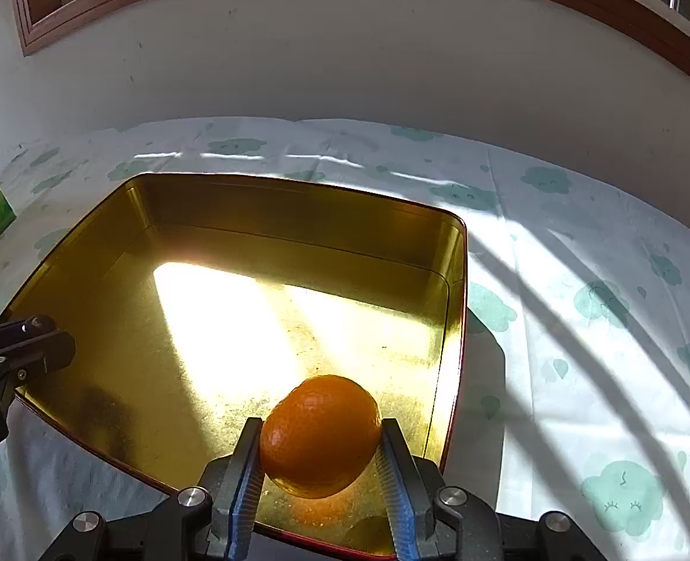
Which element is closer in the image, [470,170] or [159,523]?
[159,523]

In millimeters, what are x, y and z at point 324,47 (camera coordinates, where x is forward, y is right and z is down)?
(456, -23, -349)

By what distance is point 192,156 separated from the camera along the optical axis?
0.356 m

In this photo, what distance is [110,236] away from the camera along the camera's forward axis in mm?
223

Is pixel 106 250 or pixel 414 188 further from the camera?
pixel 414 188

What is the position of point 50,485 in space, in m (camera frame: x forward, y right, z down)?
(0.117, -0.154, 0.100)

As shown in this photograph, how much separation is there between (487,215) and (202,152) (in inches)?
11.73

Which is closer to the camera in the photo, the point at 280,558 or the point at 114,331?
the point at 280,558

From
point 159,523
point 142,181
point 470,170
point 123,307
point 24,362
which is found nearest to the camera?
point 159,523

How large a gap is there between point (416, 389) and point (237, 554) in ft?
0.424

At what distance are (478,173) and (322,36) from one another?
317 mm

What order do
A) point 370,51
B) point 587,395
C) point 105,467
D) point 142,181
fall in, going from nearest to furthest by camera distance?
point 105,467 < point 587,395 < point 142,181 < point 370,51

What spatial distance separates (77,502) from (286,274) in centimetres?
18.1

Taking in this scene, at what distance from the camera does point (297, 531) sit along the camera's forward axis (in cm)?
12.1

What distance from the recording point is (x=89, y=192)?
32.0 cm

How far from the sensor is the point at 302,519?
0.410 ft

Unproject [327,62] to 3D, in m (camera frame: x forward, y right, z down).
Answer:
(0.471, -0.020, -0.330)

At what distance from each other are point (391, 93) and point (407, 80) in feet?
0.106

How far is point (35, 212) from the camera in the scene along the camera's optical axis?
30.5 centimetres

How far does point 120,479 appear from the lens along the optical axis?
0.420ft

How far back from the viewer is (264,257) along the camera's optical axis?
0.235 metres

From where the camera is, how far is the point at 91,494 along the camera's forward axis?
4.70 inches

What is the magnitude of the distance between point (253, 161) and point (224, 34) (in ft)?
1.050
